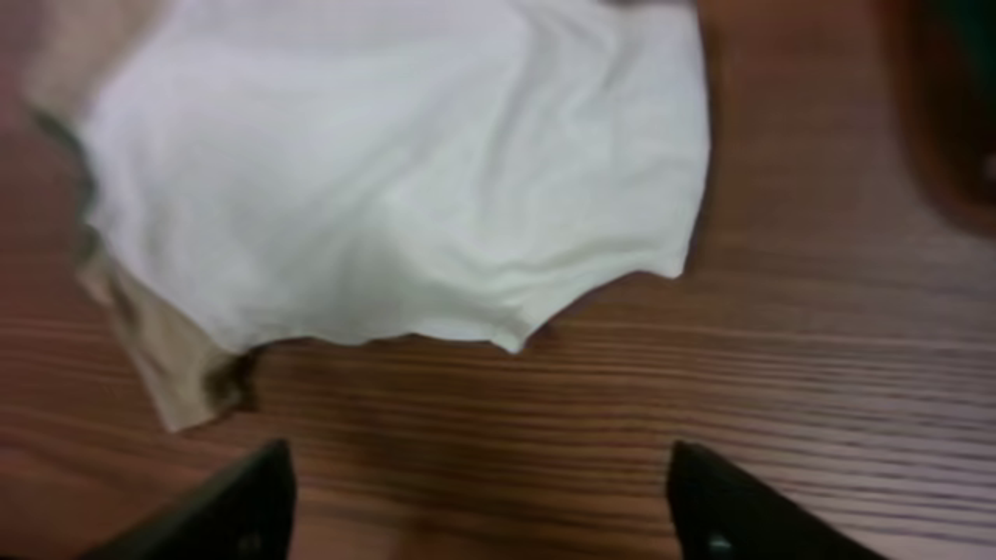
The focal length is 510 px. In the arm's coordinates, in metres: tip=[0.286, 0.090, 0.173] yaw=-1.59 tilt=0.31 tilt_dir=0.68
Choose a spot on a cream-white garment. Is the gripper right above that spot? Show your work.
Cream-white garment: pixel (392, 168)
Where the gripper would land: (563, 280)
Gap right in the picture ≈ -0.096 m
Gap up in the picture ≈ 0.058 m
Picture right, in the arm's axes = (cos(yaw), sin(yaw)) = (cos(-1.59), sin(-1.59)) = (-0.019, -1.000)
Picture up, in the arm's axes = (-sin(yaw), cos(yaw)) = (1.000, -0.019)
Move = gap right × picture right + gap up × picture up = -0.096 × (-0.019, -1.000) + 0.058 × (1.000, -0.019) = (0.060, 0.095) m
Target = tip + move = (0.286, 0.090) + (0.060, 0.095) = (0.346, 0.185) m
Distance to move = √(0.060² + 0.095²) = 0.112 m
Lined up (within 0.02 m)? 0.112 ≥ 0.02, so no
